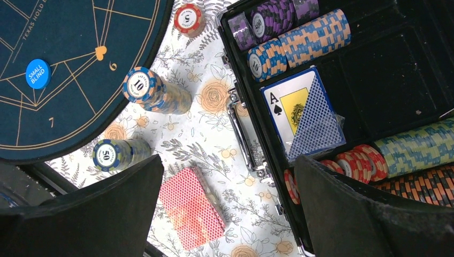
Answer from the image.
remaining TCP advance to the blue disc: 237 millimetres.
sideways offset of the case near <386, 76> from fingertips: Right: 173 millimetres.
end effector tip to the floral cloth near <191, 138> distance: 181 millimetres.
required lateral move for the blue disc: Left.
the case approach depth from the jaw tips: 125 millimetres.
